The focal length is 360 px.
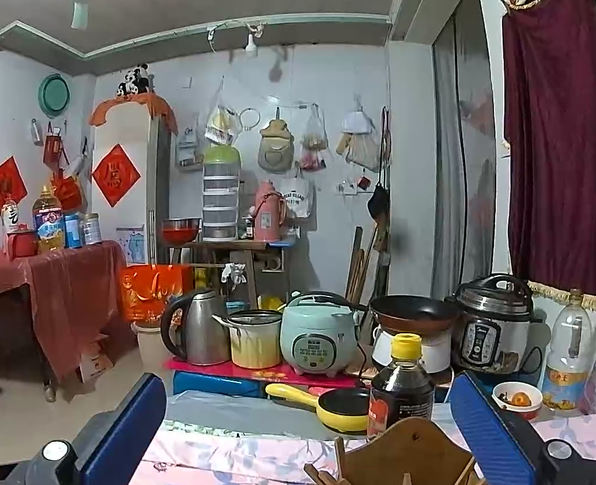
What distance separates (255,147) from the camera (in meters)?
2.461

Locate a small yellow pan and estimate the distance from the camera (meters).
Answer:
[336, 405], 0.674 meters

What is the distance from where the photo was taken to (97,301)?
1.749 metres

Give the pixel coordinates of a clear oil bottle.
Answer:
(567,357)

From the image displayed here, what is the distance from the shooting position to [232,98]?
97.40 inches

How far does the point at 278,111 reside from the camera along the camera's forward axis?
244.3cm

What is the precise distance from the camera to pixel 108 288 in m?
1.864

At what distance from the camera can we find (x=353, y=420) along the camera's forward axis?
0.616m

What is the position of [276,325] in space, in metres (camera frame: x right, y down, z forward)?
(-0.062, 0.233, 0.980)

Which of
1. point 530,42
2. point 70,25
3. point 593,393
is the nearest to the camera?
point 593,393

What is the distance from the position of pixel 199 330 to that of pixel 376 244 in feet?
5.264

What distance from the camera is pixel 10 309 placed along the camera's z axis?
151.1 cm

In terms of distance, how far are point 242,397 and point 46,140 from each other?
8.838ft

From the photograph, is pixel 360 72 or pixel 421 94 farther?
pixel 360 72

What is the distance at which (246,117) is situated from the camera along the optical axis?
8.109ft

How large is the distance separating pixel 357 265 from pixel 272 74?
1.531 m

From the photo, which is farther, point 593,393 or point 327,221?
point 327,221

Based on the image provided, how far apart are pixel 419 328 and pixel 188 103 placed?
241.2cm

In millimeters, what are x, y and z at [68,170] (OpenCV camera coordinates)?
(-1889, -639, 2457)
